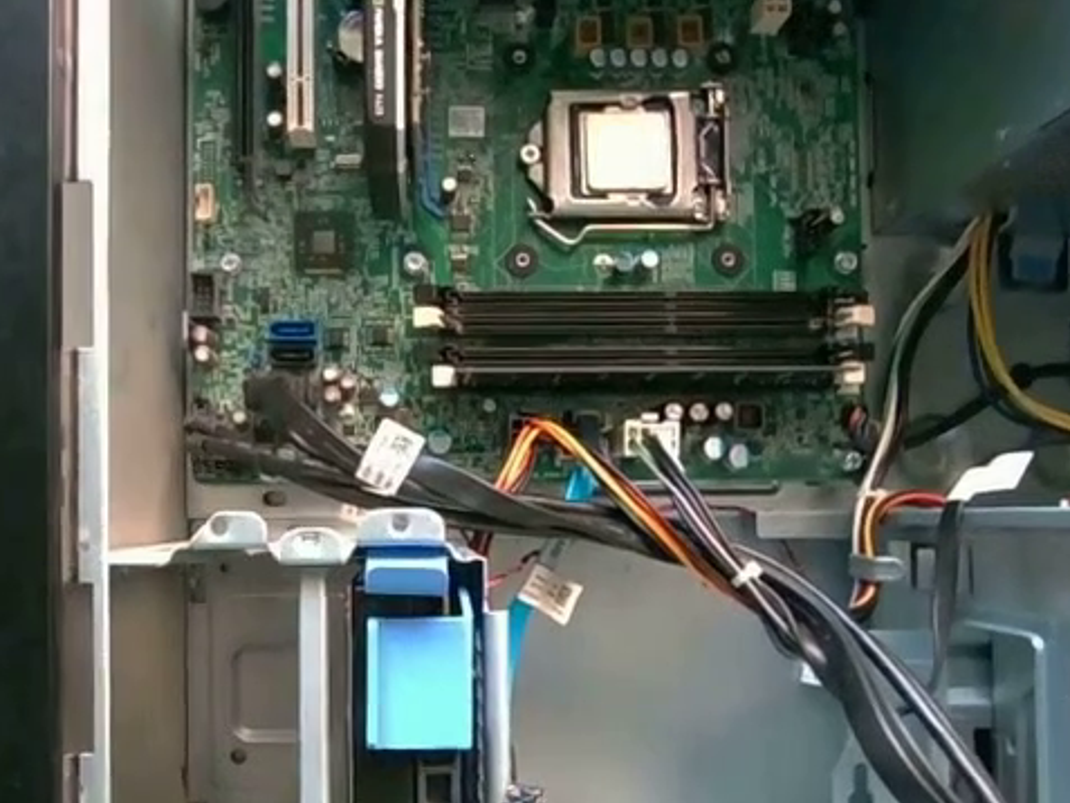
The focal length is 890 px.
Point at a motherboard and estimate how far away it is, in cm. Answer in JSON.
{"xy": [508, 185], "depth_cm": 31.8}
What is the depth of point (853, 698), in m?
0.232
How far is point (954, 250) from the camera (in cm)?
31.3
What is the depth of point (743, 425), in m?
0.312
